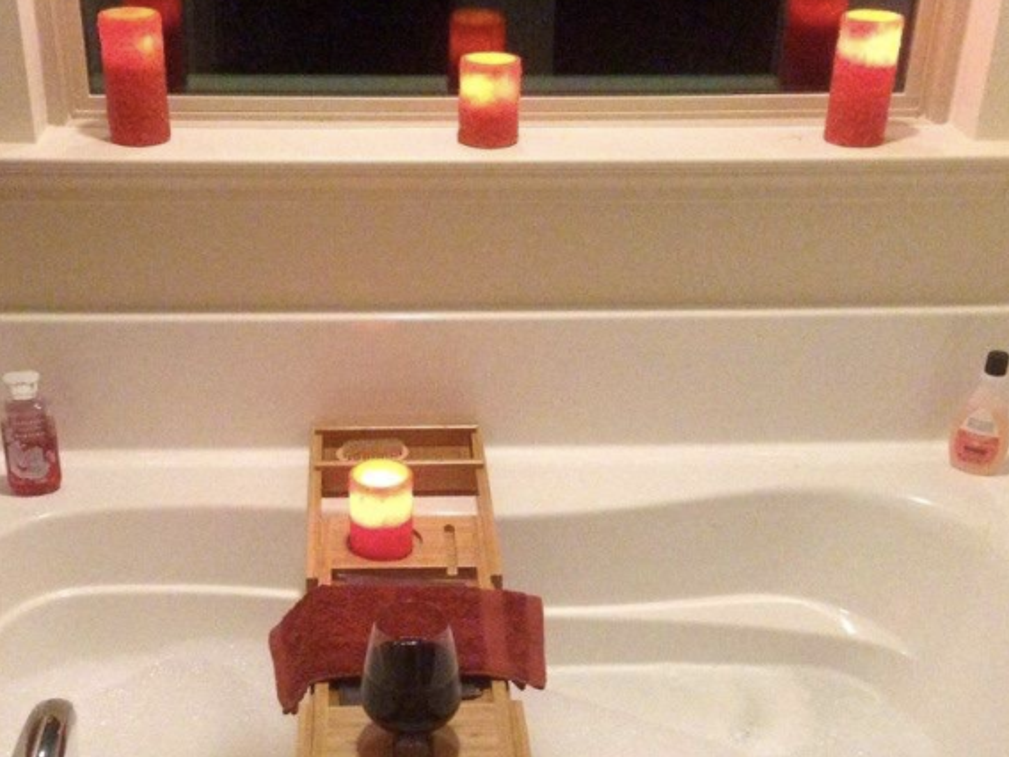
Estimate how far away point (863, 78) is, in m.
1.62
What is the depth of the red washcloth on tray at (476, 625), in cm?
134.3
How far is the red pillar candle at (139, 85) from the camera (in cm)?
159.3
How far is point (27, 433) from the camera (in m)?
1.61
